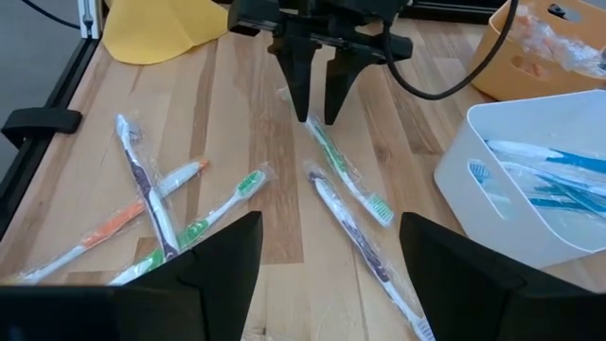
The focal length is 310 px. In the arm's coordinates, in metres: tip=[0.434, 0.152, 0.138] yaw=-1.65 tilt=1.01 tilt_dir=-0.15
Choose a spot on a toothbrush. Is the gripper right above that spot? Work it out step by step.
Toothbrush: at (327, 192)
Where the gripper would land: (295, 317)
Gap right in the image ≈ 0.027 m
Gap up in the image ≈ 0.107 m
Image right, in the arm's axes = (cos(yaw), sin(yaw)) = (cos(-1.65), sin(-1.65)) = (-0.079, -0.997)
Image up, in the arm's axes = (-sin(yaw), cos(yaw)) = (0.997, -0.079)
Move = gap right × image right + gap up × image up = 0.027 × (-0.079, -0.997) + 0.107 × (0.997, -0.079) = (0.105, -0.035) m
New position = tip + move = (0.434, 0.152) + (0.105, -0.035) = (0.539, 0.117) m
Distance to move = √(0.105² + (-0.035)²) = 0.111 m
Lined up (within 0.02 m)? 0.111 ≥ 0.02, so no
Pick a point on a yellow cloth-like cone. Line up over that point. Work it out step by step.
Yellow cloth-like cone: at (154, 27)
Where the gripper would land: (295, 317)
Gap right in the image ≈ -0.178 m
Gap up in the image ≈ 0.307 m
Image right, in the arm's axes = (cos(yaw), sin(yaw)) = (cos(-1.65), sin(-1.65)) = (-0.079, -0.997)
Image up, in the arm's axes = (-sin(yaw), cos(yaw)) = (0.997, -0.079)
Move = gap right × image right + gap up × image up = -0.178 × (-0.079, -0.997) + 0.307 × (0.997, -0.079) = (0.320, 0.153) m
New position = tip + move = (0.434, 0.152) + (0.320, 0.153) = (0.754, 0.305) m
Distance to move = √(0.320² + 0.153²) = 0.355 m
Already lined up (within 0.02 m)? 0.355 ≥ 0.02, so no
